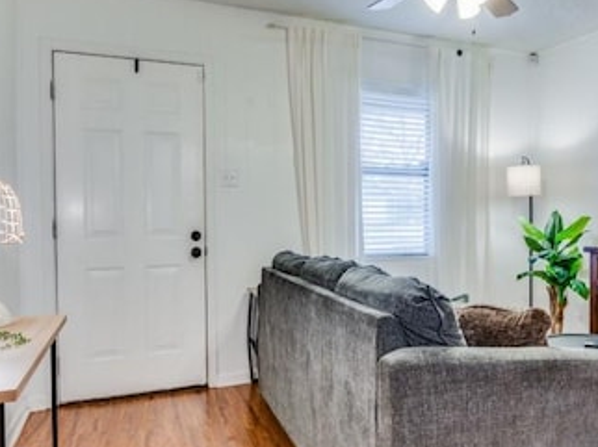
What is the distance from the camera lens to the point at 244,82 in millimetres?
4127

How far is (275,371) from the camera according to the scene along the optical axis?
3100 mm

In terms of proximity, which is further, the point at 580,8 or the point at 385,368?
the point at 580,8

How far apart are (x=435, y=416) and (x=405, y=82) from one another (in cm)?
327

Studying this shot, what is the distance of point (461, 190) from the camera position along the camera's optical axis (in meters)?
4.47

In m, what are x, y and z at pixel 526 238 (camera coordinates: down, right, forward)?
(0.12, 1.77, 4.21)

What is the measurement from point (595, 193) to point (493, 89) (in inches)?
48.9

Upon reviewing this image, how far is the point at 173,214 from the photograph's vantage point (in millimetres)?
4005

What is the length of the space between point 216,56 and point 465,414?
10.2 feet

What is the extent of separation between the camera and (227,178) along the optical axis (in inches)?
161

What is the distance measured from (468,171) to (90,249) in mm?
2771

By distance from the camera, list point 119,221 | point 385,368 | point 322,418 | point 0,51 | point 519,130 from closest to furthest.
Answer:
point 385,368 → point 322,418 → point 0,51 → point 119,221 → point 519,130

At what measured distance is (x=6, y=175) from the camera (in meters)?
3.40

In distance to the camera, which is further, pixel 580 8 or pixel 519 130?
pixel 519 130

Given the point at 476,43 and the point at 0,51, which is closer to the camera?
the point at 0,51

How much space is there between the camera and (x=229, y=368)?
4.10m

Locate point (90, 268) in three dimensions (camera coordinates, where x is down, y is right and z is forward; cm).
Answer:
(28, -126, 388)

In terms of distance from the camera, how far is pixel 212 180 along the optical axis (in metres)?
4.06

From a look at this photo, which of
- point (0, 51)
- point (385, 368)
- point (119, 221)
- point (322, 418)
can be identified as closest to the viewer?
point (385, 368)

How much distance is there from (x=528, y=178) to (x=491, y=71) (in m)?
0.99

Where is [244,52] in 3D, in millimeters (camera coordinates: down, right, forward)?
(-1183, -349, 4126)

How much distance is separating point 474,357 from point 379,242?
2740 millimetres

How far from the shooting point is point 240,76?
4120mm
